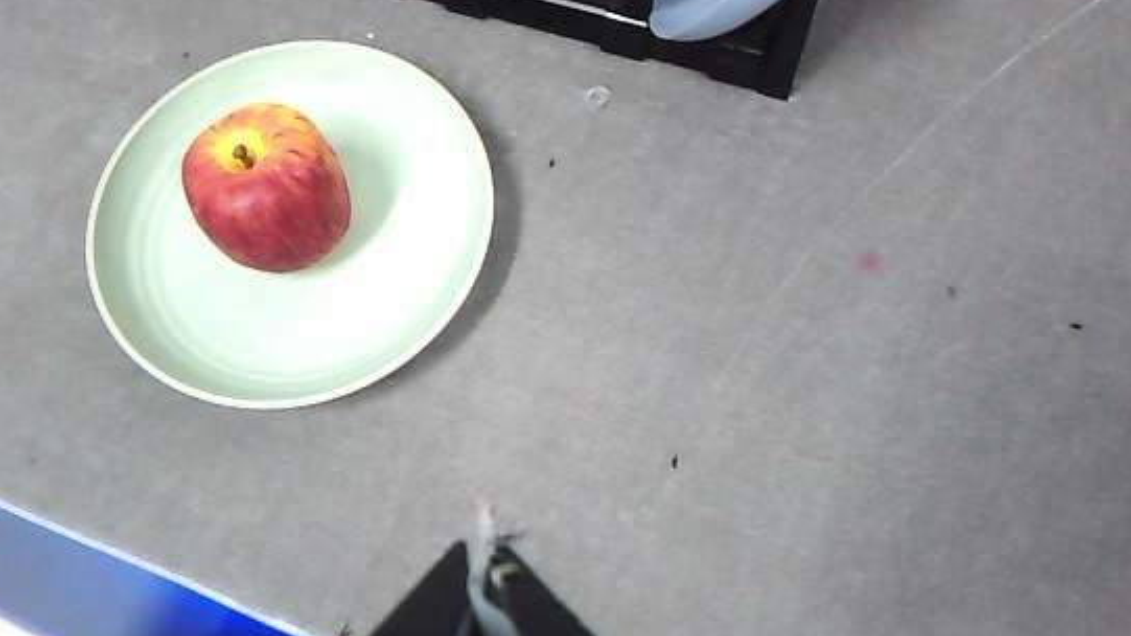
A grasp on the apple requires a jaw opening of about seven centimetres.
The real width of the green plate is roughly twenty centimetres.
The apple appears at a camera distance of forty-one centimetres.
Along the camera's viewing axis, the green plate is forty-six centimetres out.
